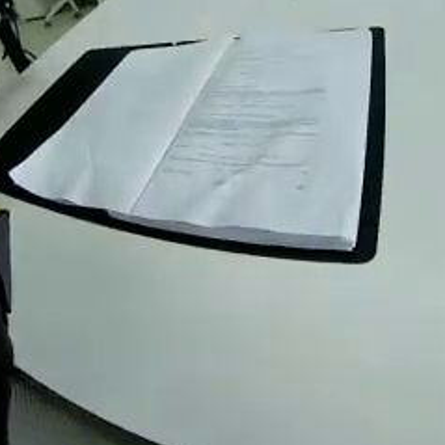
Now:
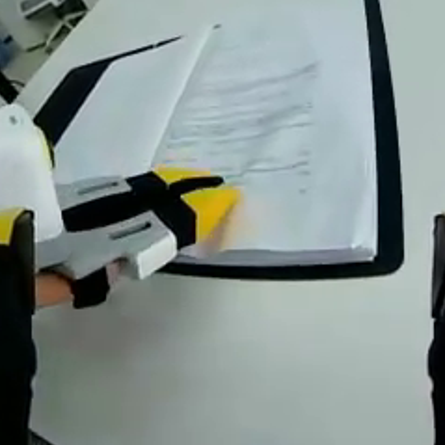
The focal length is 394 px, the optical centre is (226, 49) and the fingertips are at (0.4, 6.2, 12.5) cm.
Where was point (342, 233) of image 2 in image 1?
[332, 225]
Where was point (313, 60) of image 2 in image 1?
[322, 84]
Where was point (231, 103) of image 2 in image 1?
[245, 105]
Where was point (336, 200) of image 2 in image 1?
[328, 198]
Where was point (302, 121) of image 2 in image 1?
[307, 132]
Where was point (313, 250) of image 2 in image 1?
[308, 235]
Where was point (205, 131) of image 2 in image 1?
[219, 125]
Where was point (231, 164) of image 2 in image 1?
[240, 155]
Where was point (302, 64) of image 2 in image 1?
[312, 85]
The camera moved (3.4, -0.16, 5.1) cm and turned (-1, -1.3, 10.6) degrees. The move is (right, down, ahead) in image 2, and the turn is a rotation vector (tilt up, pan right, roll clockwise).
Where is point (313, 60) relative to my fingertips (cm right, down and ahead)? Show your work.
In image 1: (322, 84)
Lens distortion: small
Corrected for the turn = (322, 84) rotated by (1, 1.3, -10.6) degrees = (336, 58)
Shift in x = 336 − 313 = 23 px
Pixels from centre = 336 − 226 = 110 px
Depth = (focal length × move right − pixels from centre × move ahead) / shift = (394 × 3.4 − 110 × 5.1) / 23 = (1339.6 − 561) / 23 = 778.6 / 23 = 33.9 cm
Right of the camera = (x − centre x) × depth / focal length = (313 − 226) × 33.9 / 394 = 7.5 cm
Down from the camera = (y − centre y) × depth / focal length = (60 − 49) × 33.9 / 394 = 0.9 cm
Offset = (right, down, depth) − fingertips = (7.5, 0.9, 33.9) − (0.4, 6.2, 12.5) = (7.1, -5.3, 21.4) cm
Between the fingers? no
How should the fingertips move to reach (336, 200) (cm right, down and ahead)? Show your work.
In image 1: (328, 198)
Lens distortion: significant, but it mostly cancels in the depth
Corrected for the turn = (328, 198) rotated by (1, 1.3, -10.6) degrees = (362, 169)
Shift in y = 169 − 200 = -31 px
Pixels from centre = 169 − 49 = 120 px
Depth = (focal length × move down − pixels from centre × move ahead) / shift = (394 × (-0.16) − 120 × 5.1) / (-31) = (-63.04 − 612) / (-31) = -675.04 / (-31) = 21.8 cm
Right of the camera ≈ 6.6 cm
Down from the camera ≈ 9.0 cm
Offset = (right, down, depth) − fingertips = (6.6, 9.0, 21.8) − (0.4, 6.2, 12.5) = (6.2, 2.8, 9.3) cm
Between the fingers? no
